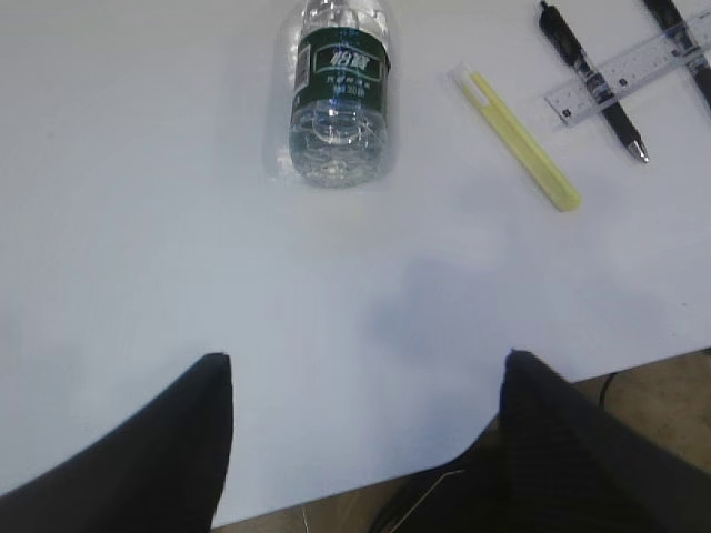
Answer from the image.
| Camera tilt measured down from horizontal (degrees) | 72 |
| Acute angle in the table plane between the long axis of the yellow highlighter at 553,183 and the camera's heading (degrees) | 35 |
